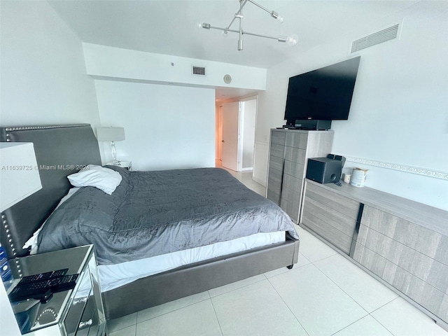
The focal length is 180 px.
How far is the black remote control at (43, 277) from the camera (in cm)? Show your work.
Edges: (19, 281), (67, 271)
Real span across the line of sight ≈ 25.0 cm
Span in pixels = sqrt((67 - 19)^2 + (281 - 271)^2) = 49 px
Depth = focal length * real span / span in pixels = 180 * 25.0 / 49 = 91.8 cm
